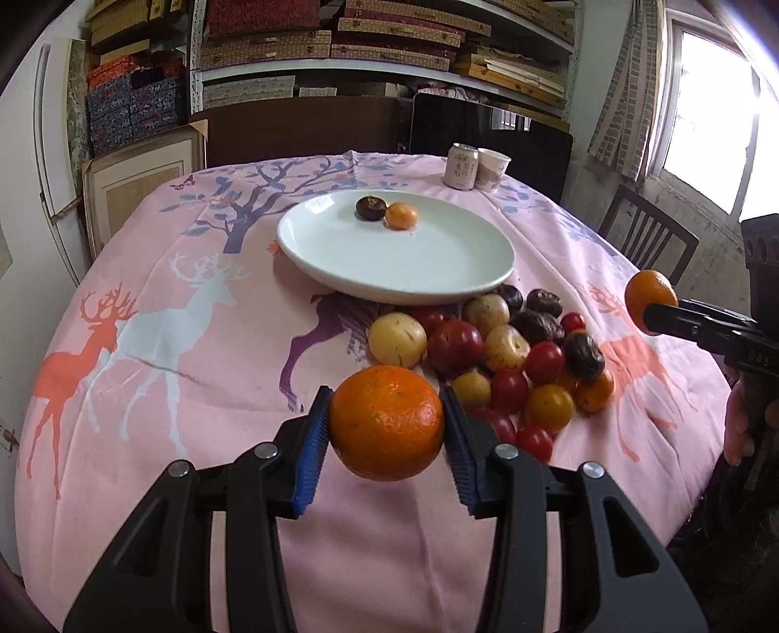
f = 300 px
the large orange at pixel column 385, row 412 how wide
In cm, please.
It measures about 4 cm.
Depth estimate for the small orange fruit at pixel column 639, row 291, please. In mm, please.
144 mm or so.
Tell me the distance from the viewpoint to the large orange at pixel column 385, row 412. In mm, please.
It's about 94 mm away.
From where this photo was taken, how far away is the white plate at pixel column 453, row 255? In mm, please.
Close to 330 mm.
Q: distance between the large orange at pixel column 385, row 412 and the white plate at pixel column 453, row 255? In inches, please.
Somewhere around 11 in.
